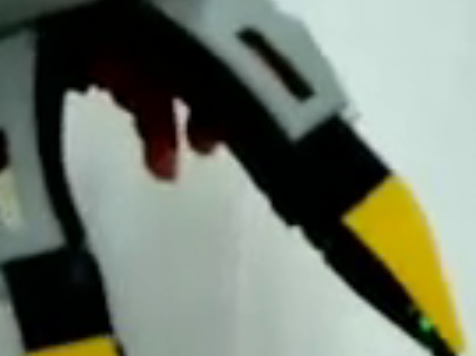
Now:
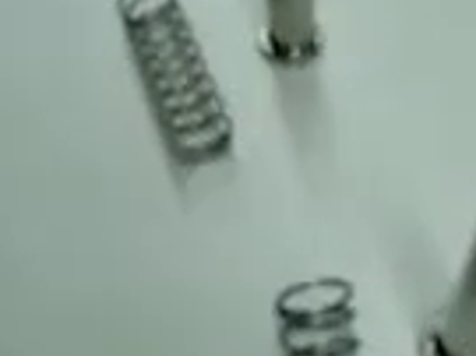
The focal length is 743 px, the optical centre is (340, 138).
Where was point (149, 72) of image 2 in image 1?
out of view
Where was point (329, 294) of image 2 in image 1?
out of view
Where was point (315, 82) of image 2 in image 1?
out of view
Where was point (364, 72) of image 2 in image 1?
out of view
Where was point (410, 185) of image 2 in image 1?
out of view
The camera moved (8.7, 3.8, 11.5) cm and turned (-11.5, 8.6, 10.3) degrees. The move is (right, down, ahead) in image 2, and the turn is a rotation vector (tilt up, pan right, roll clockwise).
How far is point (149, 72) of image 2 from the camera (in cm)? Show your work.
Match in image 1: out of view, so can't triangulate
Depth ≈ 17.7 cm
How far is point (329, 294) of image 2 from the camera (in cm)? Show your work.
Match in image 1: out of view, so can't triangulate
Depth ≈ 15.0 cm
